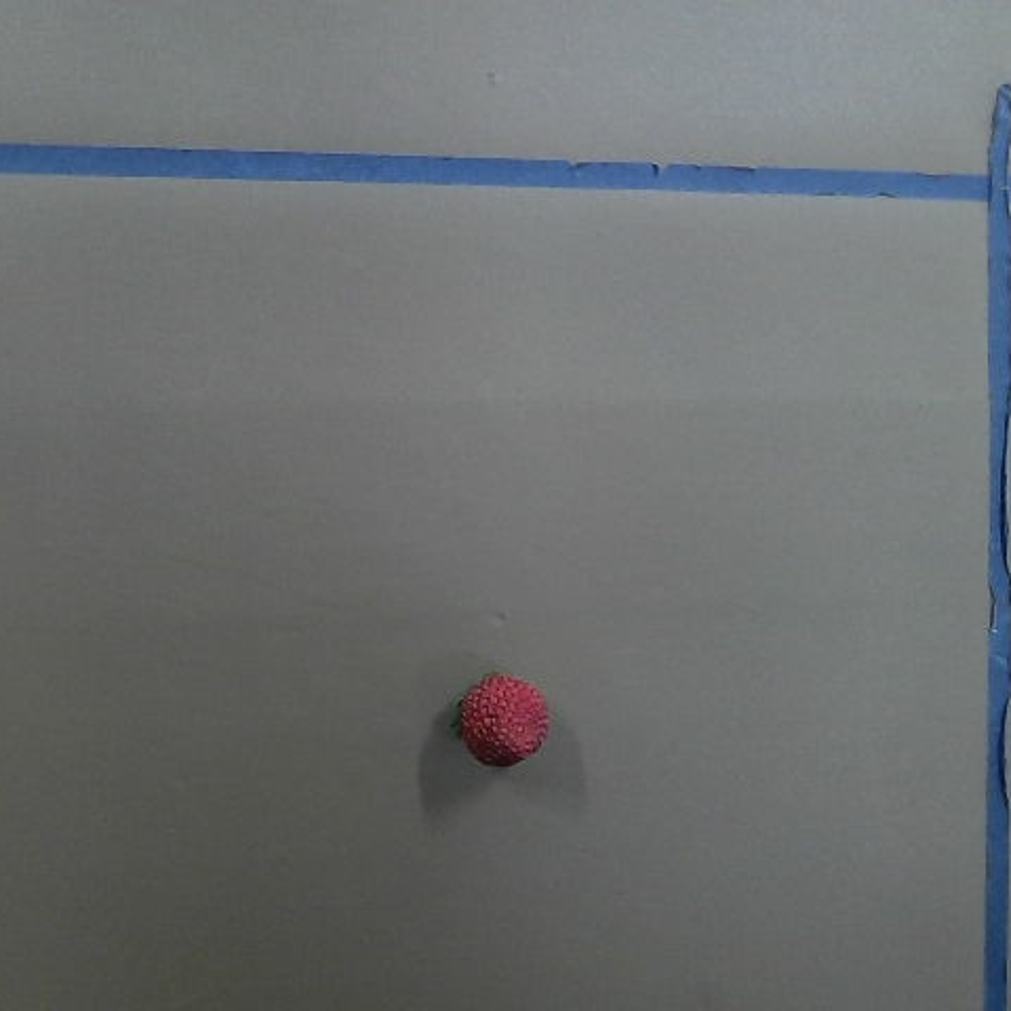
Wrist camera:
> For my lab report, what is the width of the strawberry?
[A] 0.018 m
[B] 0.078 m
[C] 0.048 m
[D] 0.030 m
[D]
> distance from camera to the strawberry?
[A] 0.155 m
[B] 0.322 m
[B]
